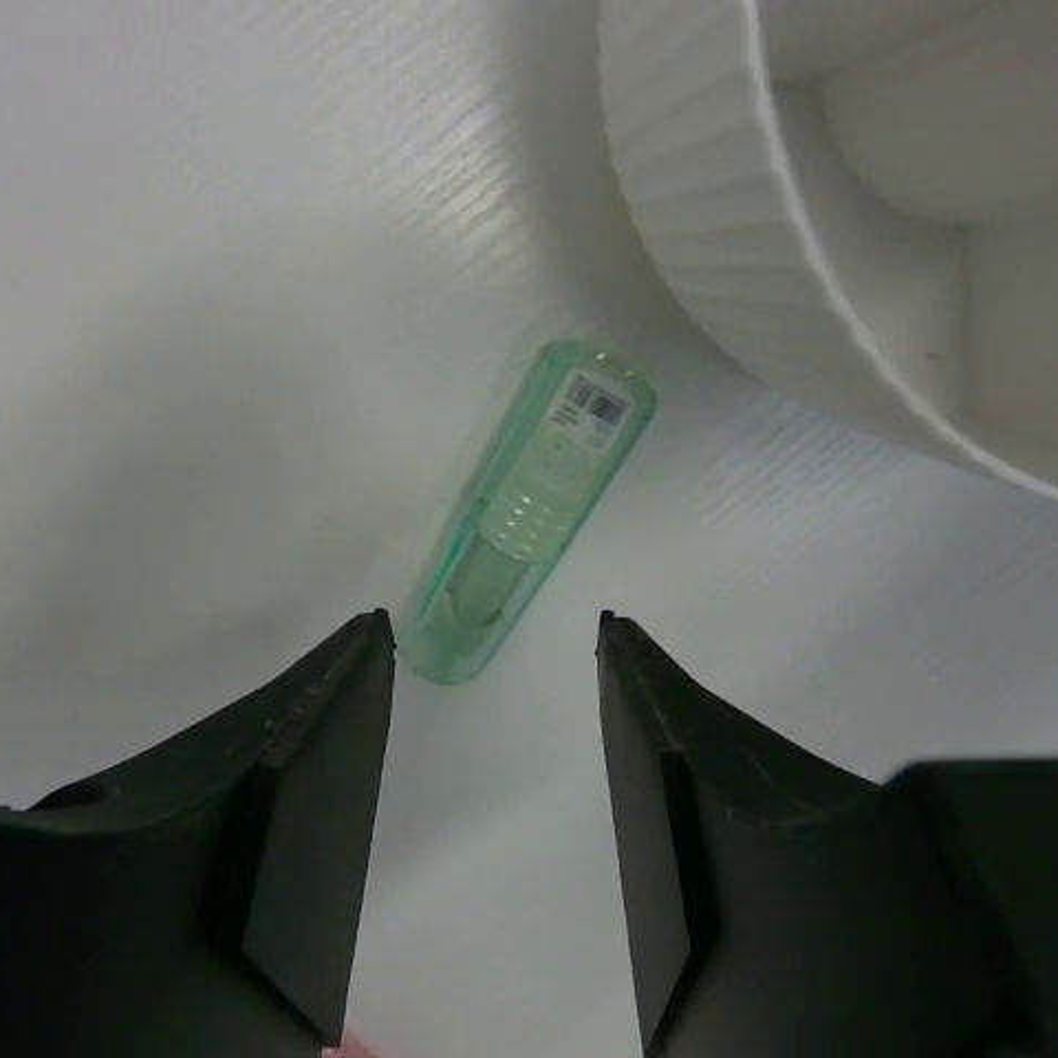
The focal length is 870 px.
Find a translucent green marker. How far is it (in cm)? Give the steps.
Location: (534, 508)
Opposite edges: (412, 667), (612, 358)
Apparent span = √((612 - 412)² + (667 - 358)²) = 368 px
Actual span ≈ 8.5 cm
Distance = focal length · actual span / apparent span = 870 · 8.5 / 368 = 20.1 cm
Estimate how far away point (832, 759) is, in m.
0.24
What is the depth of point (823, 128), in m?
0.17
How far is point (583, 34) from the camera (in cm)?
17.6
